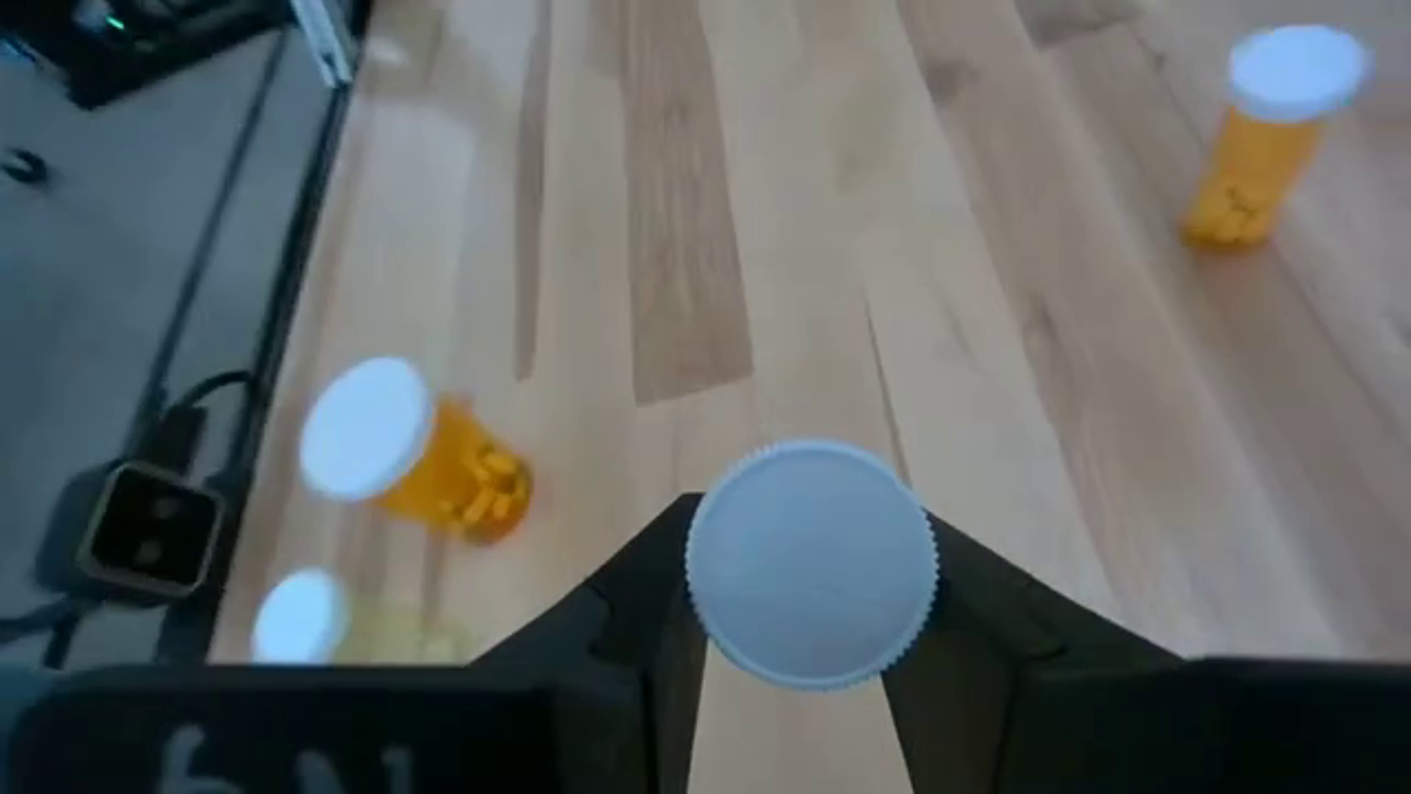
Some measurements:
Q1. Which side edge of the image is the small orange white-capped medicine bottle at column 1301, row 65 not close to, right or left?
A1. left

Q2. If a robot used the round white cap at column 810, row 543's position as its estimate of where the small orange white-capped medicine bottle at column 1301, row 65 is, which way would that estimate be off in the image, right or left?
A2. left

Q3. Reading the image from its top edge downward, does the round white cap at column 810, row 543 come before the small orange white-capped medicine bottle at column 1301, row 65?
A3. no

